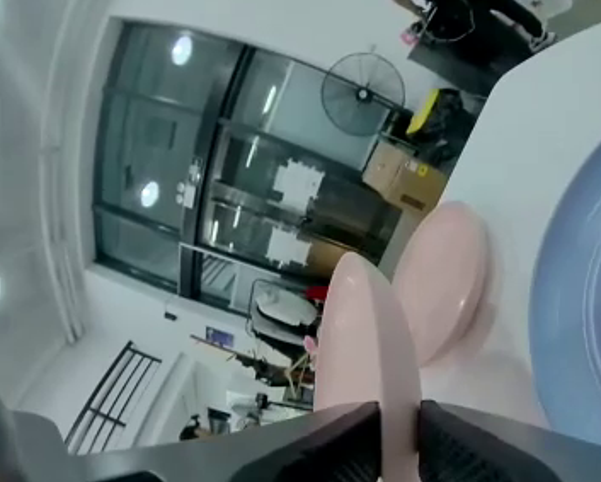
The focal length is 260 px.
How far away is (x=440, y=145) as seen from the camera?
7.222 feet

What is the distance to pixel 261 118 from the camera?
3.333 m

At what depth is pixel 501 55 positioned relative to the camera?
1.613m

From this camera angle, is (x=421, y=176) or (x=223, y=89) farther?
(x=223, y=89)

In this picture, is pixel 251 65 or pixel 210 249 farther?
pixel 210 249

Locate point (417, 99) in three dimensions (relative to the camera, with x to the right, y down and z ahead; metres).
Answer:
(1.204, -1.673, 2.609)

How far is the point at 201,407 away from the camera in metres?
5.254

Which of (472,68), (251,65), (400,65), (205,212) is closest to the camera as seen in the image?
(472,68)

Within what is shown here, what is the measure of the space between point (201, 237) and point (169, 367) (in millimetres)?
2347

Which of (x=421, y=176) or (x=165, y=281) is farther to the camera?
(x=165, y=281)

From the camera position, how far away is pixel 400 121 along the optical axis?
2945mm

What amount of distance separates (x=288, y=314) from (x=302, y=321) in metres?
0.207

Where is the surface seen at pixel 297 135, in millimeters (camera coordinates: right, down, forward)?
(-91, -1324, 3325)

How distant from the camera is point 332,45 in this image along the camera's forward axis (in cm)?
260.9

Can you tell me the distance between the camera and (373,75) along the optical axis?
2641 millimetres

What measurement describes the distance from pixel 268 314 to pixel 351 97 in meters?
2.930

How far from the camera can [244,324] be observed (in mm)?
4267

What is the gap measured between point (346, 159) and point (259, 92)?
1.369 metres

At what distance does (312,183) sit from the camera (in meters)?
3.473

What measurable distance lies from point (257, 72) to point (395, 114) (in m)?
1.770

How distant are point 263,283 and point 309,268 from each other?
69.9 centimetres

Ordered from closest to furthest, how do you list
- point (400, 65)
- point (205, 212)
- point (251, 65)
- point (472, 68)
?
point (472, 68)
point (400, 65)
point (251, 65)
point (205, 212)

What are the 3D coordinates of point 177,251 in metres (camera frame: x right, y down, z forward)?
(-1.968, 0.126, 4.321)
